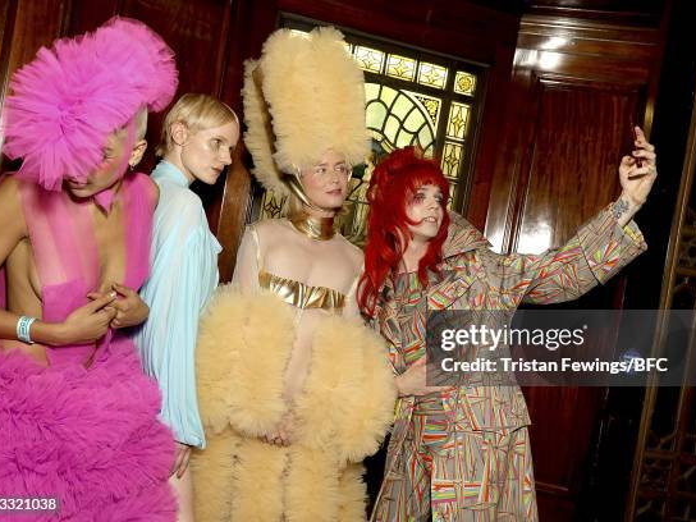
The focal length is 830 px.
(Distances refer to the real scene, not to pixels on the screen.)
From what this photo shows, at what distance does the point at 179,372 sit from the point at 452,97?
2.36 meters

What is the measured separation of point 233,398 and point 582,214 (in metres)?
2.28

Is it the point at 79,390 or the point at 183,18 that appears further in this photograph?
the point at 183,18

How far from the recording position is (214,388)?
9.47 feet

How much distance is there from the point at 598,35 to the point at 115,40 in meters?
2.87

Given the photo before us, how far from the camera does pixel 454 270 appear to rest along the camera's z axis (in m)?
3.22

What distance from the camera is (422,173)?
324 centimetres

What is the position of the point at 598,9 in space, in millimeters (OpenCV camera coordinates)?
(1277, -1283, 4203)

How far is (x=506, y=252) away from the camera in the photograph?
4.30 metres

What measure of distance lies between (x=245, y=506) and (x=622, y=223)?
173cm

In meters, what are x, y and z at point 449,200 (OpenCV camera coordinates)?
(0.53, -0.32, 4.34)

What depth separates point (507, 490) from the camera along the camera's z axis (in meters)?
3.07

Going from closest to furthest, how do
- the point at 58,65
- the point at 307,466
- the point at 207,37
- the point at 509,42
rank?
the point at 58,65
the point at 307,466
the point at 207,37
the point at 509,42

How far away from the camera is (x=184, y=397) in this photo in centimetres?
251

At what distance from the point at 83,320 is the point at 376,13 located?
7.90 feet

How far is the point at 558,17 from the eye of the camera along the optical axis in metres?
4.29

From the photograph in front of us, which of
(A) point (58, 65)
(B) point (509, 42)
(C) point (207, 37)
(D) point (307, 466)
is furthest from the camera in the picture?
(B) point (509, 42)

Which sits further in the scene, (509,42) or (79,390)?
(509,42)

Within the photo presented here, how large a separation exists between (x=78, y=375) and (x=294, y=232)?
120 cm

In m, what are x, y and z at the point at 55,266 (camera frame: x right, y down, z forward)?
(-0.81, 0.02, 2.28)

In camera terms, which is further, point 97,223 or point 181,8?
point 181,8

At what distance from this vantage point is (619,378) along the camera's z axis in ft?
13.5

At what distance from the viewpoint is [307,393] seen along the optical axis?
302 centimetres
